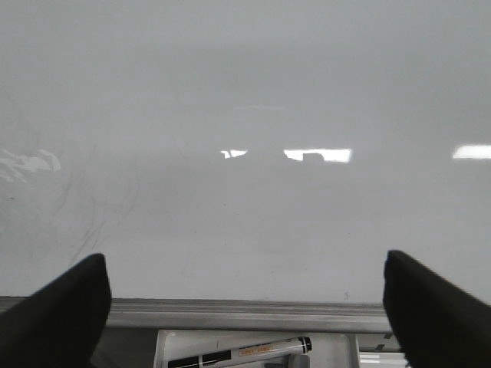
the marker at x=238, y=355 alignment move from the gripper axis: 7mm to the left; 227mm down.
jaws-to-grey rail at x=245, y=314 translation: 1mm to the left; 104mm down; 105mm forward.
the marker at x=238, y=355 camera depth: 375mm.
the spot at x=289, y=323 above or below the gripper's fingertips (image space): Below.
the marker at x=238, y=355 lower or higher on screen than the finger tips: Lower.
